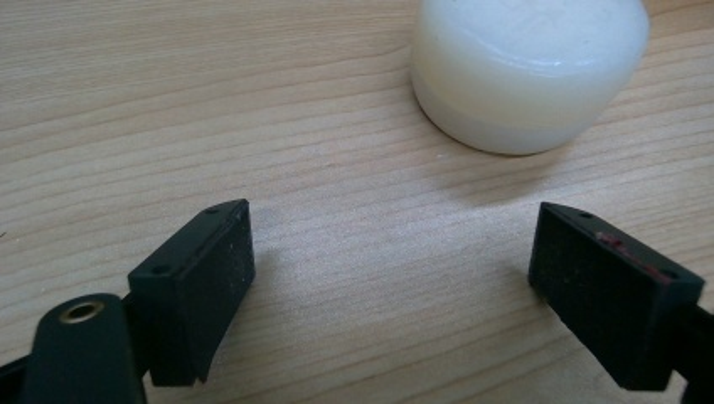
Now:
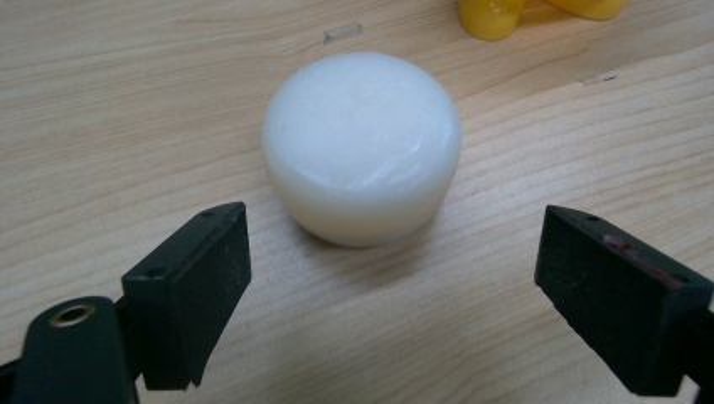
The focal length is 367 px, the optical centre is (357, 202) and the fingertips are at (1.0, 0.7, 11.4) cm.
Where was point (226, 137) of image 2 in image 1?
[348, 41]
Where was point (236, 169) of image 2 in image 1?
[360, 71]
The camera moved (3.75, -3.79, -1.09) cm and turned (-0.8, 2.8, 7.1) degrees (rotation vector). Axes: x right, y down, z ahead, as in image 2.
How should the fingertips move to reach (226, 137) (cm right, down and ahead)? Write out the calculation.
Same point in image 1: (348, 41)
Lens distortion: small
Corrected for the turn = (348, 41) rotated by (0.8, -2.8, -7.1) degrees = (310, 38)
Disparity in y = 38 - 137 = -99 px
Pixels from centre = 38 - 202 = -164 px
Depth = (focal length * move down - pixels from centre * move ahead) / disparity = (367 * (-3.79) - (-164) * (-1.09)) / (-99) = (-1390.93 - 178.76) / (-99) = -1569.69 / (-99) = 15.9 cm
Right of the camera = (x - centre x) * depth / focal length = (226 - 357) * 15.9 / 367 = -5.7 cm
Down from the camera = (y - centre y) * depth / focal length = (137 - 202) * 15.9 / 367 = -2.8 cm
Offset = (right, down, depth) - fingertips = (-5.7, -2.8, 15.9) - (1.0, 0.7, 11.4) = (-6.7, -3.5, 4.5) cm
If I closed now, would that point be between the fingertips? no
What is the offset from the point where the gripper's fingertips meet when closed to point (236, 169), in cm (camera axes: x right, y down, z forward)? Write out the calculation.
Same point in image 1: (360, 71)
Lens distortion: small
Corrected for the turn = (360, 71) rotated by (0.8, -2.8, -7.1) degrees = (325, 67)
Disparity in y = 67 - 169 = -102 px
Pixels from centre = 67 - 202 = -135 px
Depth = (focal length * move down - pixels from centre * move ahead) / disparity = (367 * (-3.79) - (-135) * (-1.09)) / (-102) = (-1390.93 - 147.15) / (-102) = -1538.08 / (-102) = 15.1 cm
Right of the camera = (x - centre x) * depth / focal length = (236 - 357) * 15.1 / 367 = -5.0 cm
Down from the camera = (y - centre y) * depth / focal length = (169 - 202) * 15.1 / 367 = -1.4 cm
Offset = (right, down, depth) - fingertips = (-5.0, -1.4, 15.1) - (1.0, 0.7, 11.4) = (-6.0, -2.1, 3.7) cm
If I closed now, would that point be between the fingertips? no
